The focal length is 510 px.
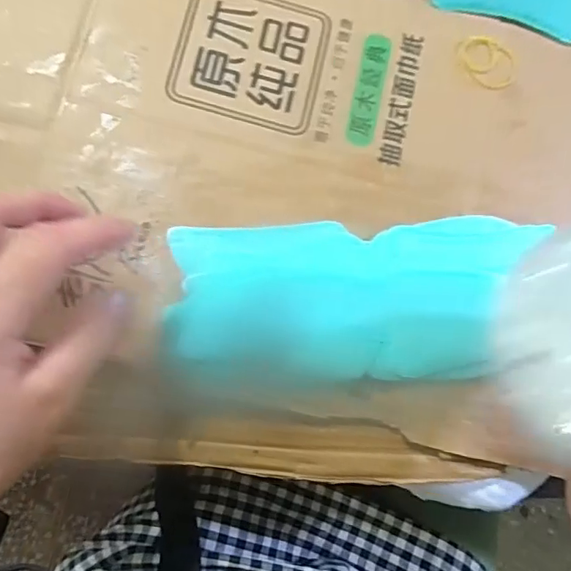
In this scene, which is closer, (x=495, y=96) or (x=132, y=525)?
(x=495, y=96)

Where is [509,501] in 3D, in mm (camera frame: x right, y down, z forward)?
(140, 137, 315)

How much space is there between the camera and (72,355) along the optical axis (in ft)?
0.688

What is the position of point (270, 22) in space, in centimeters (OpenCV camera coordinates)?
(-1.1, -16.3, 34.3)

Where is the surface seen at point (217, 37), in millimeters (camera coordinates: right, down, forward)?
(-44, -150, 333)

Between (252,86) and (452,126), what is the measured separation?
0.425 ft

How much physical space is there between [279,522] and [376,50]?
0.362 meters

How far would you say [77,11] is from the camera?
0.323m

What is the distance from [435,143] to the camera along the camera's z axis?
343 millimetres

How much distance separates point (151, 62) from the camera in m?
0.321

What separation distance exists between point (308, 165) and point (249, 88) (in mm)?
59

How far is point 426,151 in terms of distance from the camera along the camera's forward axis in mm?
339

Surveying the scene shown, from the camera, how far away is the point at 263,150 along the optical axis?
0.321 metres

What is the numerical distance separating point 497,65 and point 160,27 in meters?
0.216

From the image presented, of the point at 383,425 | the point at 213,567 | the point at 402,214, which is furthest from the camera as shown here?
the point at 213,567

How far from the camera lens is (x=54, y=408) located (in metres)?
0.197

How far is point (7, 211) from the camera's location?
0.686ft

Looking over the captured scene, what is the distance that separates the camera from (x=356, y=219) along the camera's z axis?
1.062ft

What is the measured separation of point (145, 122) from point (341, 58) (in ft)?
0.430

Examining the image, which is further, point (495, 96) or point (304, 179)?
point (495, 96)

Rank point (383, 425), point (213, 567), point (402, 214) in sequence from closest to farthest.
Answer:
point (383, 425) → point (402, 214) → point (213, 567)

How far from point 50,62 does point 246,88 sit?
0.116m

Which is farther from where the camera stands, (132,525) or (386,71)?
(132,525)
